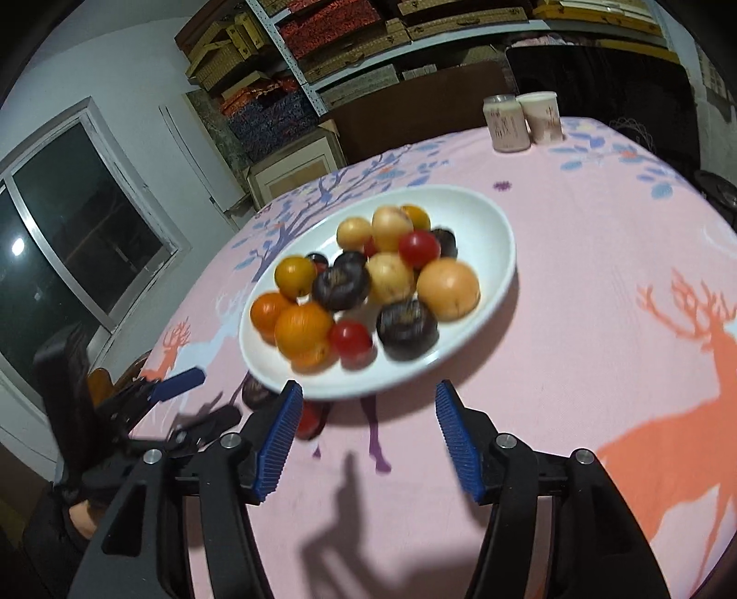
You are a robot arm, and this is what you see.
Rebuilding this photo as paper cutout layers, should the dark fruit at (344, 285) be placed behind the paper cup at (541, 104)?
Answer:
no
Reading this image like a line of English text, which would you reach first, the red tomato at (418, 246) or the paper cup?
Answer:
the red tomato
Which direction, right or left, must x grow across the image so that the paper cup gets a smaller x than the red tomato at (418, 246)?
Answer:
left
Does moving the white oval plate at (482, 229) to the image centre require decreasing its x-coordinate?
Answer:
yes
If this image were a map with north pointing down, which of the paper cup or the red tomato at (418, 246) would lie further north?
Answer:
the red tomato
